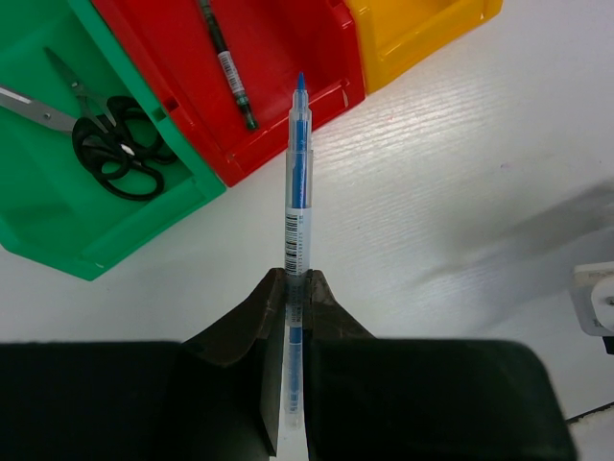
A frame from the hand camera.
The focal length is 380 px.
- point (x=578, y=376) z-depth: 35.6cm
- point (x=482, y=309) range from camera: 33.6cm
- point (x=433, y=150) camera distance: 31.2cm
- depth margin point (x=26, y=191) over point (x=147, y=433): 21.6cm
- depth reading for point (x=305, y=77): 29.0cm
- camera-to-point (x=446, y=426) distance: 3.1cm
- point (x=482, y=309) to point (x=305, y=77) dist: 25.2cm
